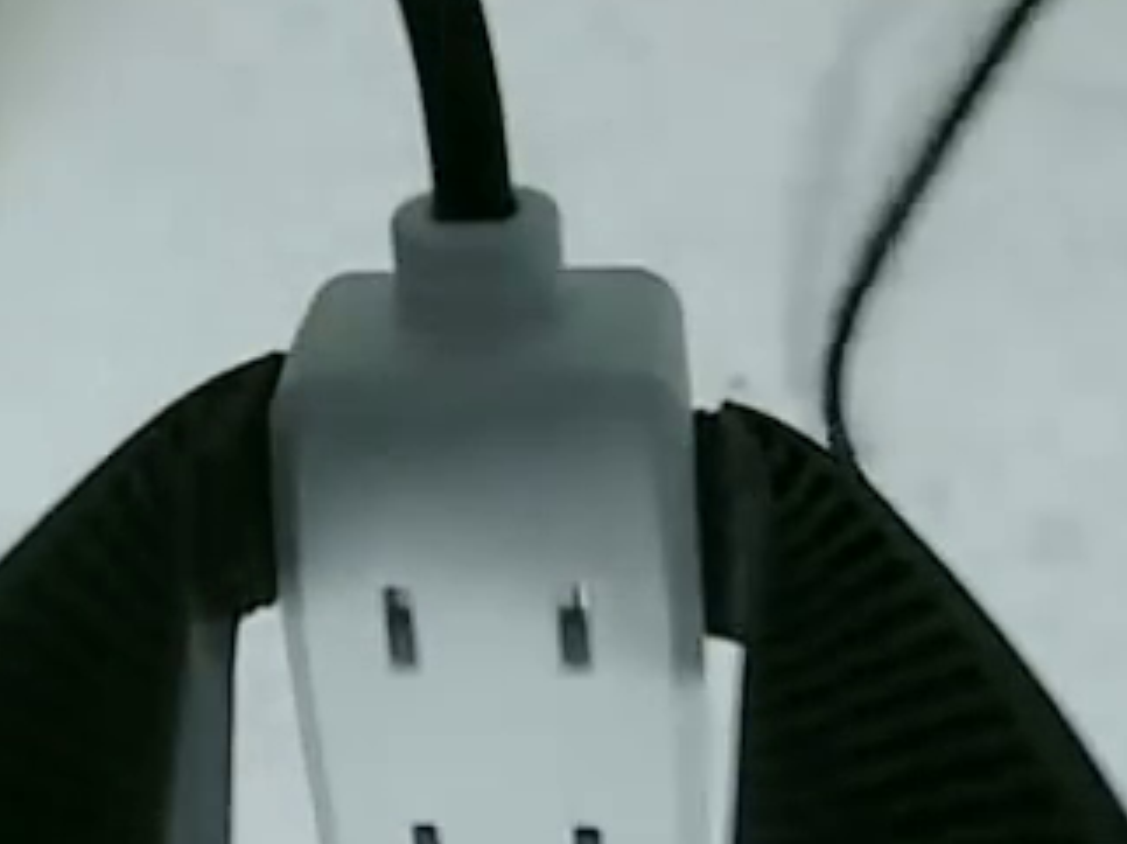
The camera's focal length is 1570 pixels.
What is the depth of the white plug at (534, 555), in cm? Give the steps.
True size ≈ 3.1 cm
Opposite edges: (286, 568), (695, 547)
Size in pixels = √((695 - 286)² + (568 - 547)²) = 410 px
Distance from the camera = focal length · true size / size in pixels = 1570 · 3.1 / 410 = 11.9 cm
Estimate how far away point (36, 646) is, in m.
0.10
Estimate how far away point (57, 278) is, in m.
0.21
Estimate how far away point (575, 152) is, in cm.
21.6
